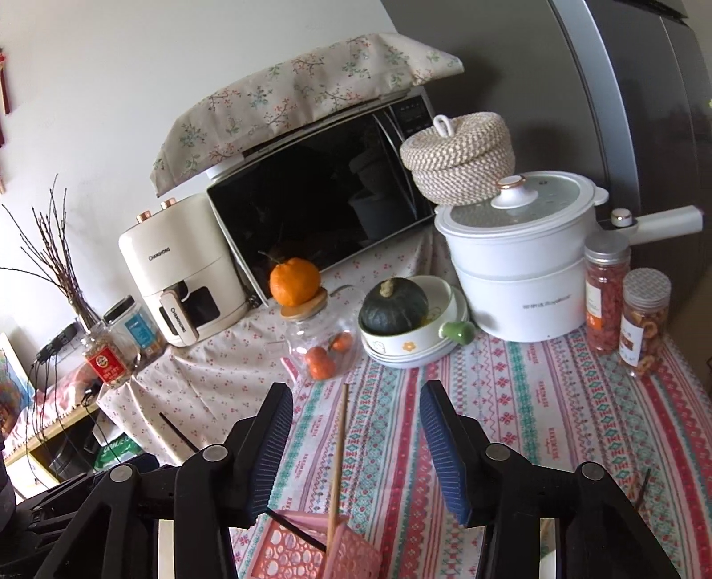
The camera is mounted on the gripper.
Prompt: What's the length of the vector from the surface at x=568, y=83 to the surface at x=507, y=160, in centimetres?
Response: Approx. 24.6 centimetres

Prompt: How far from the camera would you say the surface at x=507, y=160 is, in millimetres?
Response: Approx. 391 millimetres

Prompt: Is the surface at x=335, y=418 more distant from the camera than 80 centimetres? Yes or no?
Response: No

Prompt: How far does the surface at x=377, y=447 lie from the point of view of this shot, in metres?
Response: Approx. 0.378 metres

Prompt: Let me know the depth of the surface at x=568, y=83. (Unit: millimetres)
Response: Approx. 387 millimetres

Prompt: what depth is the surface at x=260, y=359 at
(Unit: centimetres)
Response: Approx. 69.3 centimetres

